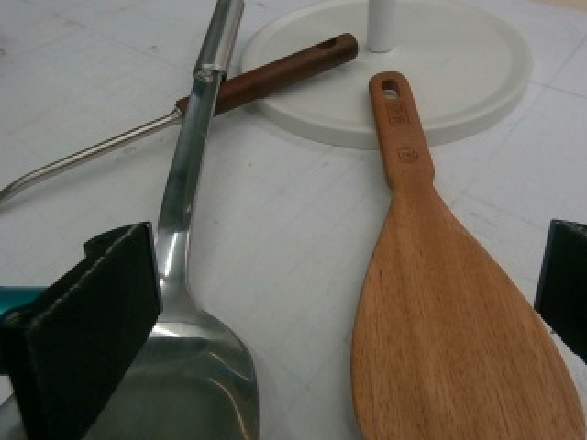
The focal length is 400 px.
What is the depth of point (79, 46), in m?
0.365
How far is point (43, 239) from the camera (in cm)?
21.1
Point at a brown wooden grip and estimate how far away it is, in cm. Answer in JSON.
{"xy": [408, 165], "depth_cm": 19.9}
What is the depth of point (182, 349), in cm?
15.1
